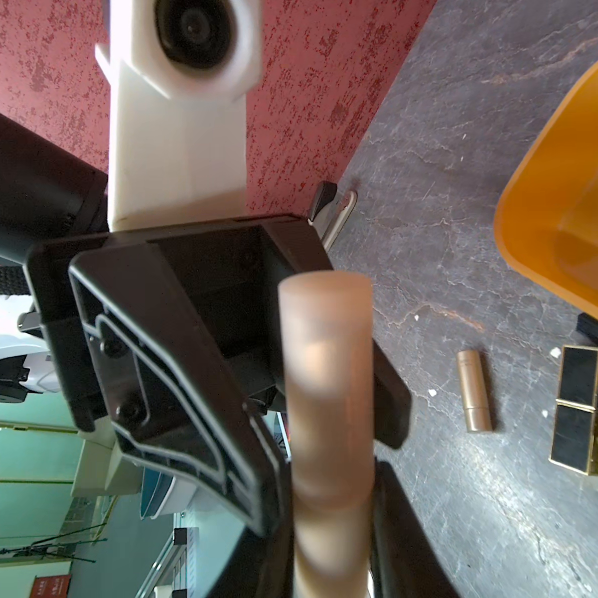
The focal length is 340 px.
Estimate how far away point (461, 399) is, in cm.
30.9
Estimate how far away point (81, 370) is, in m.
0.114
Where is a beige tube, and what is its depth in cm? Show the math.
Position in the image: (321, 451)
Endpoints: (290, 434), (373, 433)
Apparent span = sqrt((373 - 290)^2 + (434 - 433)^2) = 83 px
Physical span ≈ 1.9 cm
Distance from the camera = focal length * physical span / apparent span = 340 * 1.9 / 83 = 7.8 cm
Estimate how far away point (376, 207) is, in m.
0.507
